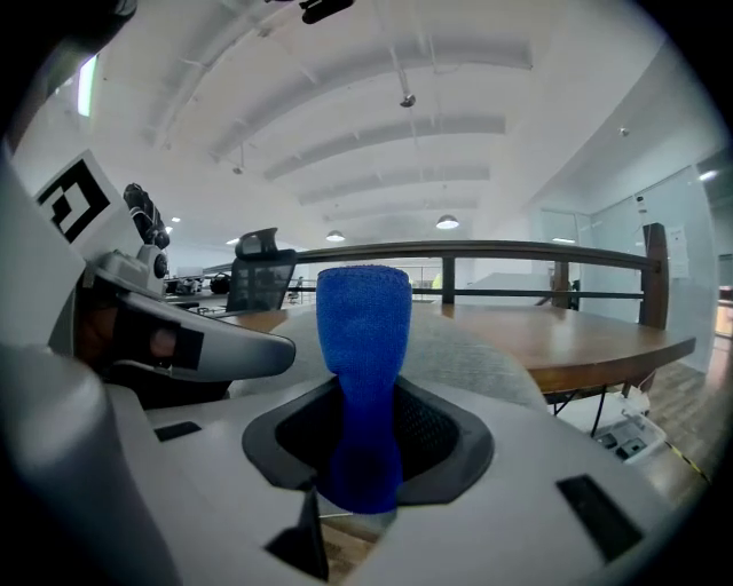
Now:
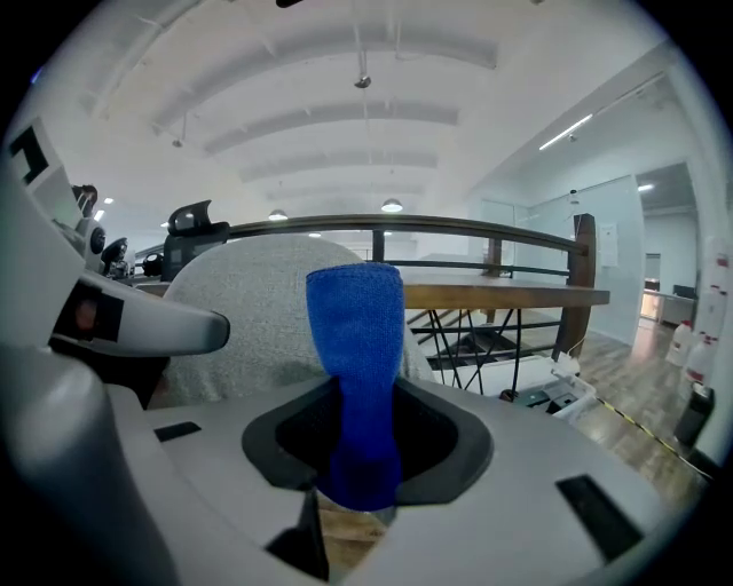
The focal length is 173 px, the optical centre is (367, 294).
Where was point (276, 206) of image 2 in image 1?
[333, 227]
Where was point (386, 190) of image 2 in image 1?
[440, 206]
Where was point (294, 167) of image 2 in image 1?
[348, 190]
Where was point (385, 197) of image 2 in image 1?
[440, 213]
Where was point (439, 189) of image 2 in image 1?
[495, 202]
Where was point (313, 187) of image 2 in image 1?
[367, 207]
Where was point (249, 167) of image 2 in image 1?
[306, 191]
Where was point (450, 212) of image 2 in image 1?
[509, 226]
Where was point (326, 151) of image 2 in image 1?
[378, 172]
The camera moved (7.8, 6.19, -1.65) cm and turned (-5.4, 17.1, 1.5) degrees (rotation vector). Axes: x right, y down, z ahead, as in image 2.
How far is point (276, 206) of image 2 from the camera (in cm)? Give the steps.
In image 1: (333, 227)
Lens distortion: too large to triangulate
Depth by eye ~ 516.9 cm
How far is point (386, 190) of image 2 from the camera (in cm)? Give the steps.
In image 1: (440, 206)
Lens distortion: too large to triangulate
Depth by eye ~ 471.3 cm
